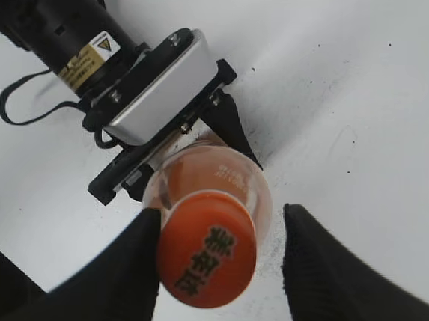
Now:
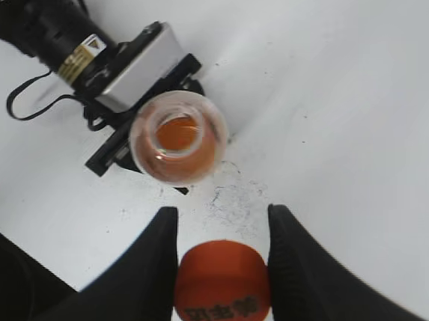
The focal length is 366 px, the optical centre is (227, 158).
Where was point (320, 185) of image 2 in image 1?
[363, 224]
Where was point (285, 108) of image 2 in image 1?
[332, 128]
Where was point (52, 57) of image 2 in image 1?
[52, 56]
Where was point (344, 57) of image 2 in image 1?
[411, 72]
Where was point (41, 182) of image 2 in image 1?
[38, 192]
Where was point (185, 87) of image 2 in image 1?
[214, 103]
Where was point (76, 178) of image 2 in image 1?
[78, 190]
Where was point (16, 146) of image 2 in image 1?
[10, 147]
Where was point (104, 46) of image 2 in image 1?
[117, 47]
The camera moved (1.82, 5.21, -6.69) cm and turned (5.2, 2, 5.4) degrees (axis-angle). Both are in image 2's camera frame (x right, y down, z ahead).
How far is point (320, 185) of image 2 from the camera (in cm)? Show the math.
Same point in image 1: (363, 224)
Lens distortion: small
Without the rotation = (363, 224) rotated by (-5.2, -2, -5.4) degrees = (358, 245)
Disparity in y = 245 - 185 = 60 px
Pixels from centre = 245 - 158 = 87 px
Depth = (focal length * move down - pixels from centre * move ahead) / disparity = (366 * 5.21 - 87 * (-6.69)) / 60 = (1906.86 - (-582.03)) / 60 = 2488.89 / 60 = 41.5 cm
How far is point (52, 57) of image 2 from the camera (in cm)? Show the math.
Same point in image 1: (52, 56)
Lens distortion: small
Without the rotation = (52, 56) rotated by (-5.2, -2, -5.4) degrees = (32, 107)
Disparity in y = 107 - 57 = 50 px
Pixels from centre = 107 - 158 = -51 px
Depth = (focal length * move down - pixels from centre * move ahead) / disparity = (366 * 5.21 - (-51) * (-6.69)) / 50 = (1906.86 - 341.19) / 50 = 1565.67 / 50 = 31.3 cm
